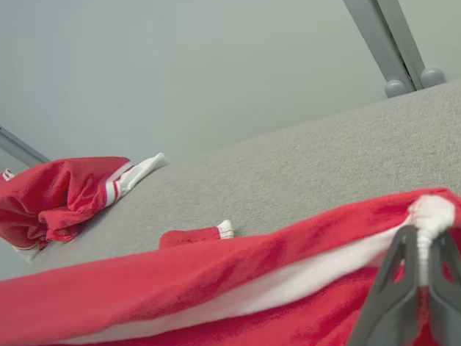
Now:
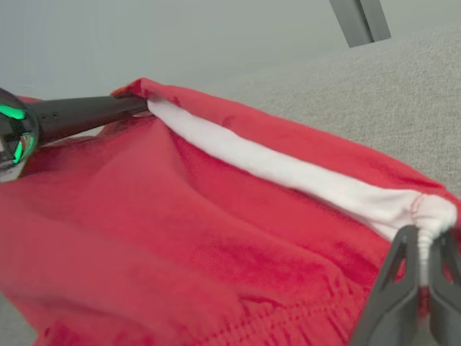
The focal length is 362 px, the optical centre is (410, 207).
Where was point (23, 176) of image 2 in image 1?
hidden
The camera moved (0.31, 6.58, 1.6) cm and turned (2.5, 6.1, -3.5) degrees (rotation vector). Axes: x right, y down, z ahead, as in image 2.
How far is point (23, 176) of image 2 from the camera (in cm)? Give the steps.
Match in image 1: hidden, so can't triangulate
Estimated depth: about 21.6 cm
